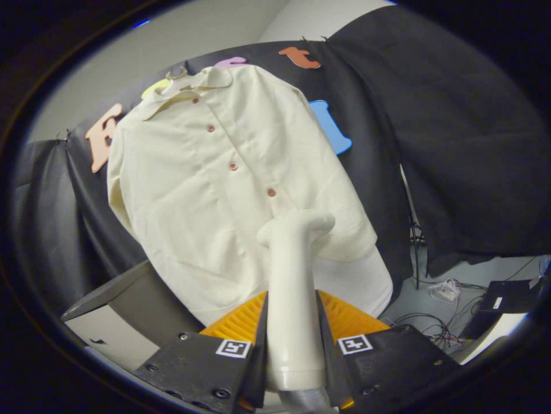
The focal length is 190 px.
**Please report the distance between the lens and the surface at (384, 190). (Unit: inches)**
29.2 in, roughly.

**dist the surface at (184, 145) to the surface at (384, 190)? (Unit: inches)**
They're about 31.2 in apart.

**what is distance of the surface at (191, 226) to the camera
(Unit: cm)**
It's roughly 28.7 cm from the lens.

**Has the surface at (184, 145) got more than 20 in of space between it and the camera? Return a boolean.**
False

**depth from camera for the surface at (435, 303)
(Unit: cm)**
Approximately 73.9 cm.

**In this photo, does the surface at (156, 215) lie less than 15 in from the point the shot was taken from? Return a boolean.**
True

